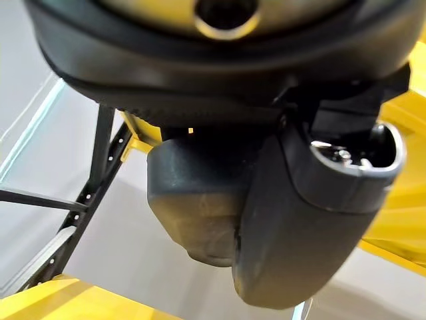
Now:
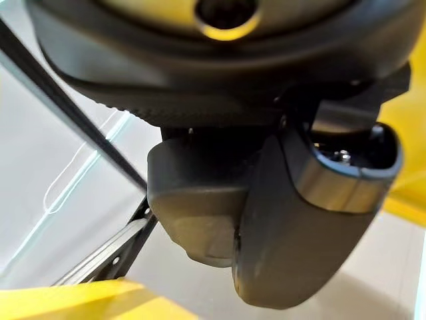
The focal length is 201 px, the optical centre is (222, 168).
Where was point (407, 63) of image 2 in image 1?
on the gripper
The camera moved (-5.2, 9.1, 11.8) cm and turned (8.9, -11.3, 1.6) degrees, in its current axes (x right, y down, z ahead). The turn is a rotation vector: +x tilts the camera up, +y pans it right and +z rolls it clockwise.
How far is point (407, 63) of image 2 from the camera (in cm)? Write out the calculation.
In image 1: it moves with the camera, so can't triangulate
Estimated depth ~ 5.3 cm
